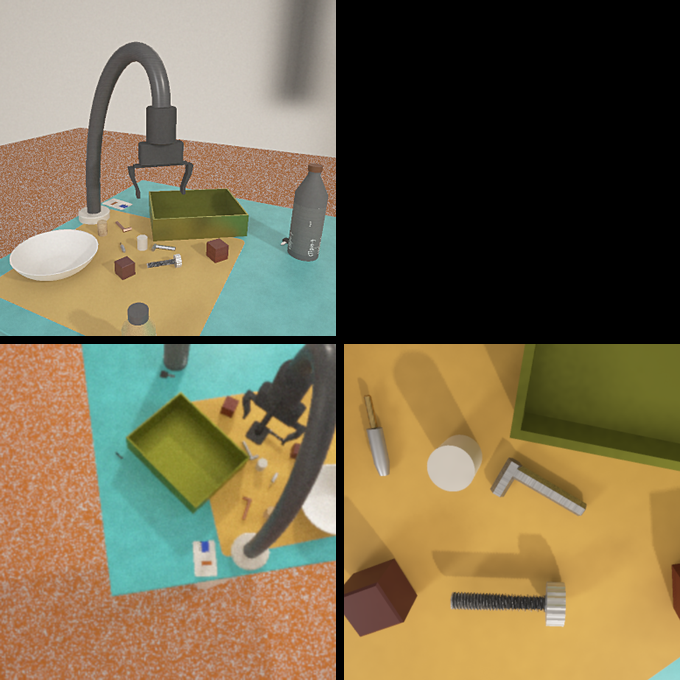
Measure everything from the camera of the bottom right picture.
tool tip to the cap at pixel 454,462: 121 mm.
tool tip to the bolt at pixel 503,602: 147 mm.
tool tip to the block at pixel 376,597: 159 mm.
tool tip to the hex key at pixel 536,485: 134 mm.
